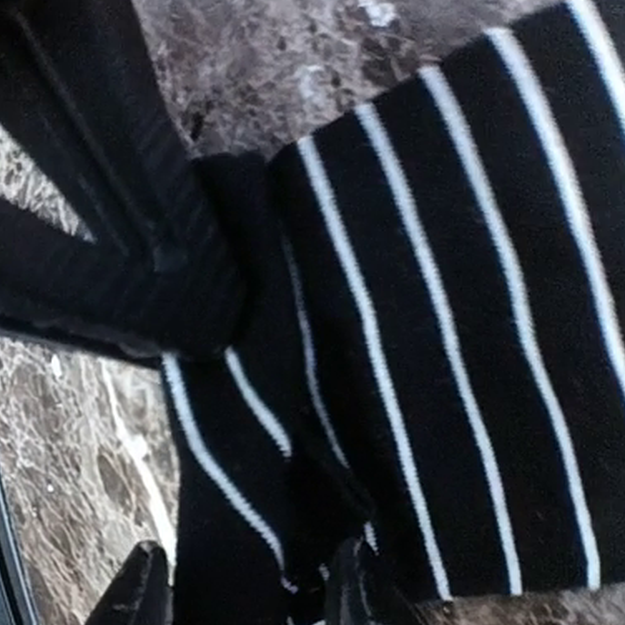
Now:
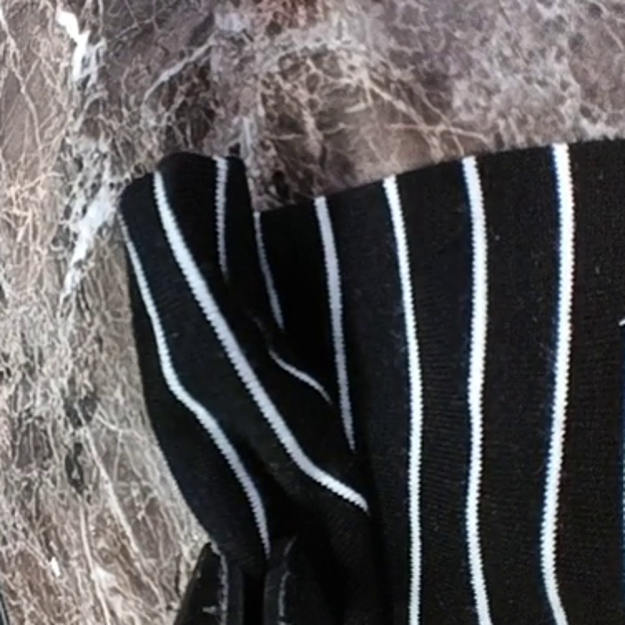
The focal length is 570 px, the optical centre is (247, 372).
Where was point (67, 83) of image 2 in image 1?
out of view
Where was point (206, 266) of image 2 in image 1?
moved
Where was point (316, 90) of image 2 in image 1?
out of view
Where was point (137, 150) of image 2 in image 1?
out of view
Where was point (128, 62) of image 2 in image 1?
out of view
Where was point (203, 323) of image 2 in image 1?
moved
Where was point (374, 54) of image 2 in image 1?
out of view
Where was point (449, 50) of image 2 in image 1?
out of view
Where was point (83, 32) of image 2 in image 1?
out of view
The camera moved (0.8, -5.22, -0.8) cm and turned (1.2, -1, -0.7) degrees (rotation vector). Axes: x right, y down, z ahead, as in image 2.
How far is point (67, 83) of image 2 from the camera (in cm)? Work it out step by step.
Same point in image 1: out of view, so can't triangulate
Estimated depth ≈ 12.1 cm
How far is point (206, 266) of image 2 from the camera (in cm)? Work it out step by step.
Same point in image 1: it moved, so can't triangulate
Estimated depth ≈ 7.1 cm
